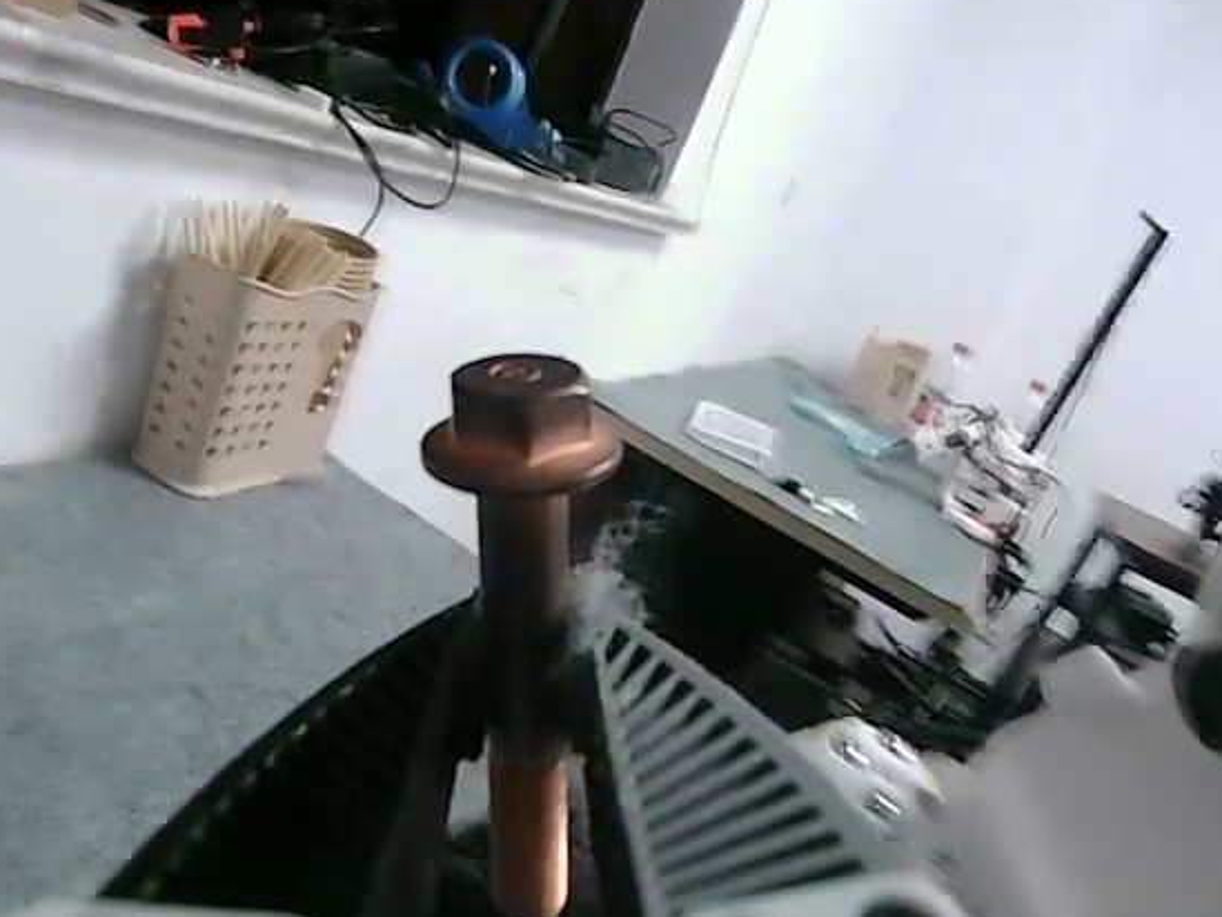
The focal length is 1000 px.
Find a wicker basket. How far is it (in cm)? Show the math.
Location: (254, 357)
Edges: (159, 360), (337, 402)
Size in the image = sqrt((337 - 159)^2 + (402 - 360)^2) = 183 px
Real size: about 13.3 cm
Distance = focal length * real size / size in the image = 1000 * 13.3 / 183 = 72.7 cm
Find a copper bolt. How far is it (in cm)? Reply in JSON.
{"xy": [521, 444], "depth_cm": 10.5}
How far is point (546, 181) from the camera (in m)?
0.971
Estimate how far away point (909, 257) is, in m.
2.065
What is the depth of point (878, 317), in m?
2.104
